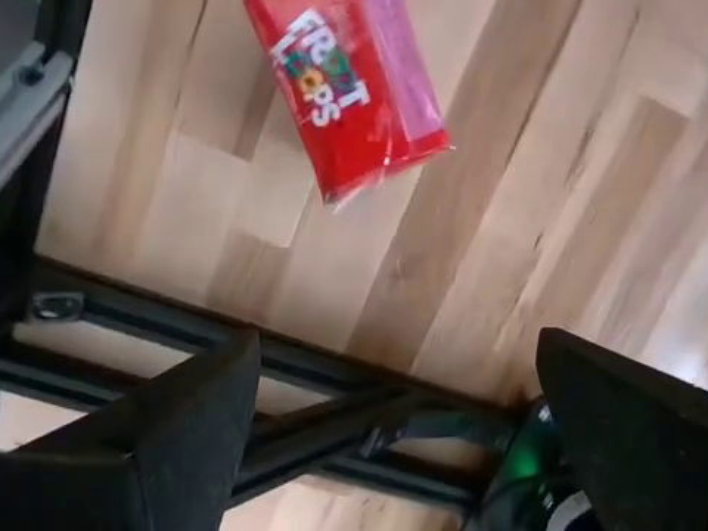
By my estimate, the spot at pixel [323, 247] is 11in from the camera.
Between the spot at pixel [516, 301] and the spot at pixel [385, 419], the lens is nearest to the spot at pixel [385, 419].
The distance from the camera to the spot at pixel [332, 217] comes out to 10in.
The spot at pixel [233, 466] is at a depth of 4in.
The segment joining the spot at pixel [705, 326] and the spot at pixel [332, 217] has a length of 10in.
